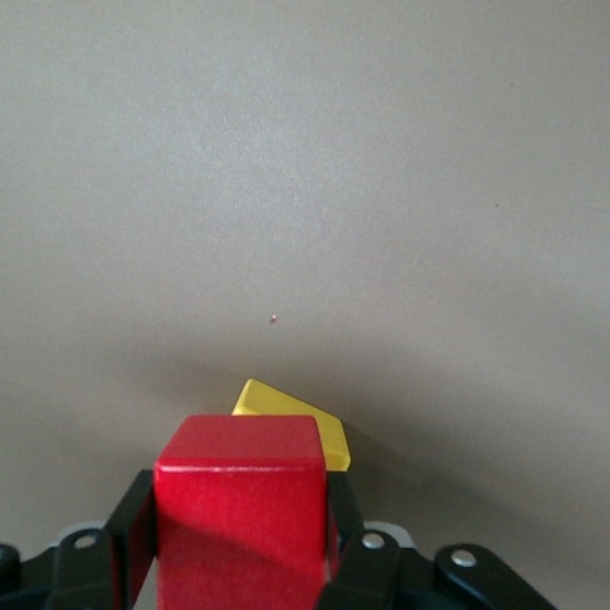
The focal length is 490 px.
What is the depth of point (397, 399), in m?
0.236
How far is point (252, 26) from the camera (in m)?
0.221
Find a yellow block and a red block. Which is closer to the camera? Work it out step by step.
Yellow block: at (331, 436), depth ≈ 20.5 cm
Red block: at (242, 508), depth ≈ 13.5 cm
Compare the depths: 13.5 < 20.5
Answer: red block
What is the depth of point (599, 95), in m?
0.218
